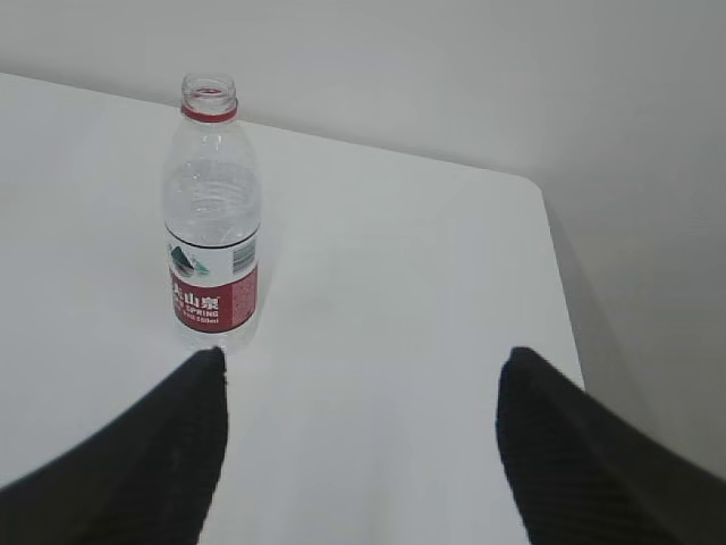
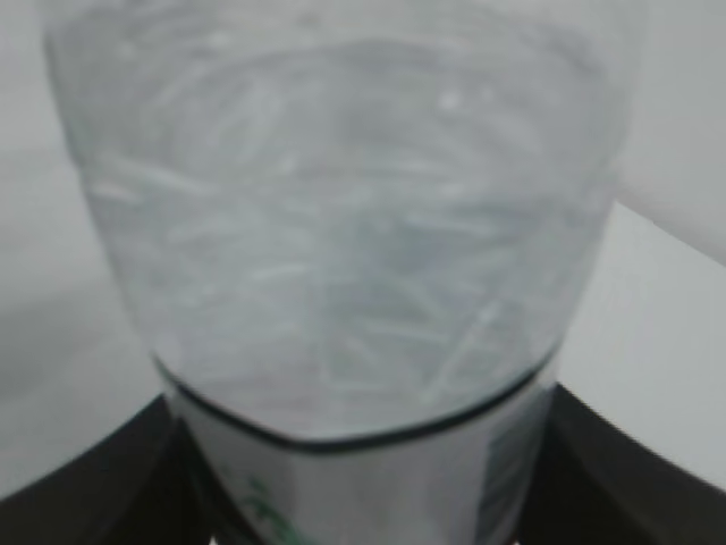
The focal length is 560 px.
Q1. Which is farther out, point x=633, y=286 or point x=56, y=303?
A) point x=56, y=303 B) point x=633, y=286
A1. B)

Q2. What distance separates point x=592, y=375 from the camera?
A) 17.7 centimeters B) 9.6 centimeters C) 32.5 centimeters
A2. C)

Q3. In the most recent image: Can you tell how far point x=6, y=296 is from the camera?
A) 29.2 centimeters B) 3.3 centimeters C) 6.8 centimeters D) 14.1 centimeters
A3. A)

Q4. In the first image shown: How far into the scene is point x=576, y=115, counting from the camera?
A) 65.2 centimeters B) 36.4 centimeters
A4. A)

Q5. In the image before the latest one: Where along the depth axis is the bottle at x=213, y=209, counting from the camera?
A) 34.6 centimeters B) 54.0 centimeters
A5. A)

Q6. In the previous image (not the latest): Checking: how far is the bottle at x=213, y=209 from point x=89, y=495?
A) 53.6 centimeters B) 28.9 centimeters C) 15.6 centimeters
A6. B)

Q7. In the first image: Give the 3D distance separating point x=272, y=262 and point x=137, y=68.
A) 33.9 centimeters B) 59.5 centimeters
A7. A)

